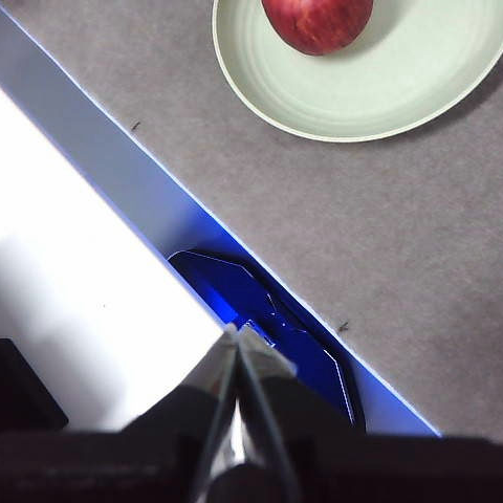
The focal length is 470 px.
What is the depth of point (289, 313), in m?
0.949
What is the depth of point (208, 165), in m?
0.353
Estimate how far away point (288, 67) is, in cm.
34.6
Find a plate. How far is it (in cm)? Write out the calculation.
Location: (398, 84)
Edges: (222, 71), (489, 71)
Size in the image = 489 - 222 = 267 px
True size: about 17.4 cm
Distance = focal length * true size / size in the image = 470 * 17.4 / 267 = 30.6 cm
